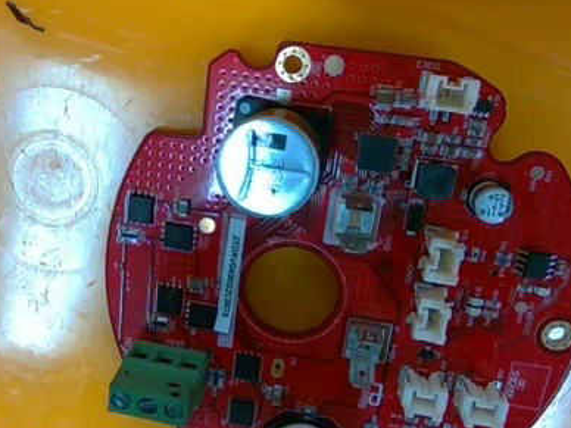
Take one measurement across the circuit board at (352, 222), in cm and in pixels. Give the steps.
Real size ≈ 7.2 cm
Endpoints: (332, 421), (371, 52)
Size in the image = √((371 - 332)² + (421 - 52)²) = 371 px
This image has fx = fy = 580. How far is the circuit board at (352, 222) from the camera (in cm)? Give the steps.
Depth = focal length · real size / size in the image = 580 · 7.2 / 371 = 11.3 cm
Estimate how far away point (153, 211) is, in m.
0.111
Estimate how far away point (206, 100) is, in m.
0.104
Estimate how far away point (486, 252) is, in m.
0.103
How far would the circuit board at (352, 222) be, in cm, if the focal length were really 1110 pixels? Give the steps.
Depth = focal length · real size / size in the image = 1110 · 7.2 / 371 = 21.5 cm
